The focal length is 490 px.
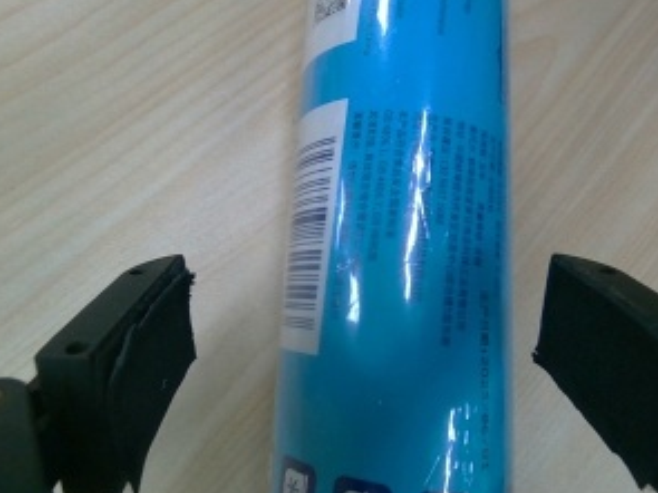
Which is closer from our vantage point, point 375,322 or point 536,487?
point 375,322

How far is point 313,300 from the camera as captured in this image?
0.363ft

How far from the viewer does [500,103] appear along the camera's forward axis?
12.2cm

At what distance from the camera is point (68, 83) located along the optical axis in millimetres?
156

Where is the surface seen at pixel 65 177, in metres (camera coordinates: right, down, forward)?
(-0.083, -0.022, 0.151)

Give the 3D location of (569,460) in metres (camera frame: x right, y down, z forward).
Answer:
(0.082, 0.073, 0.164)

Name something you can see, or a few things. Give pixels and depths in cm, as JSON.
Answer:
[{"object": "food wrap roll", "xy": [398, 253], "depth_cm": 10.5}]

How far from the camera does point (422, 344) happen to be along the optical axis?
3.97 inches

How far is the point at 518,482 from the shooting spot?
6.28 inches

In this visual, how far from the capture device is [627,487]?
166mm

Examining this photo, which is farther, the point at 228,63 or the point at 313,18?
the point at 228,63

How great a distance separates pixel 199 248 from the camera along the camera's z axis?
0.15m

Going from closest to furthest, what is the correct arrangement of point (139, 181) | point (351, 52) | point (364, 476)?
point (364, 476) < point (351, 52) < point (139, 181)

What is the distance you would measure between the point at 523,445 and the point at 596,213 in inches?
3.56

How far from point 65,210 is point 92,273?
0.071 feet

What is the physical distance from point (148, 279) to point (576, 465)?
15.7cm

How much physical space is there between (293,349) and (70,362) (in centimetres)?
5.8

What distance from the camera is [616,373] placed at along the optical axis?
7.6 cm
